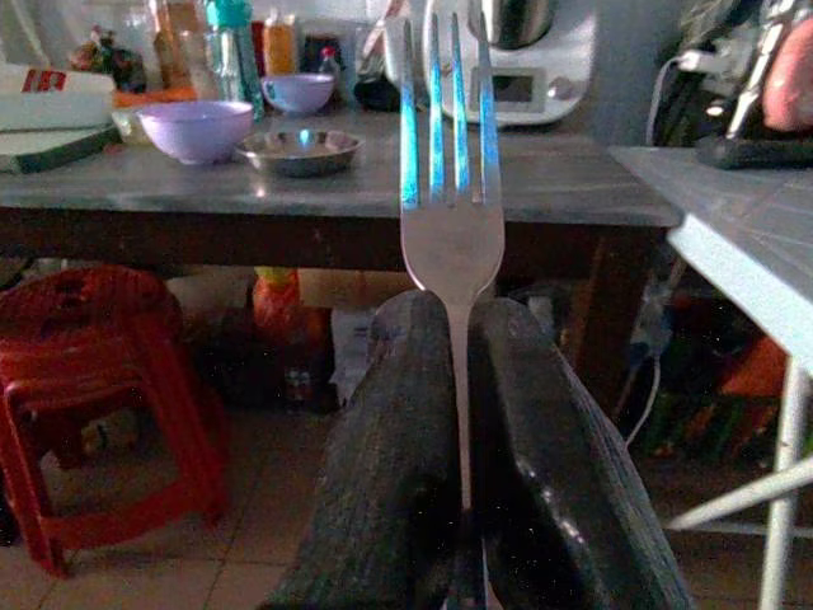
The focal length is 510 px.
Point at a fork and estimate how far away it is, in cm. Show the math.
Location: (452, 235)
Endpoints: (412, 277), (494, 277)
Size in pixels = 494 − 412 = 82 px
Actual size ≈ 1.7 cm
Depth = focal length × actual size ÷ size in pixels = 510 × 1.7 ÷ 82 = 10.6 cm
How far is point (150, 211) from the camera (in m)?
0.546
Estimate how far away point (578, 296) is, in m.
0.604
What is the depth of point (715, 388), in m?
0.969
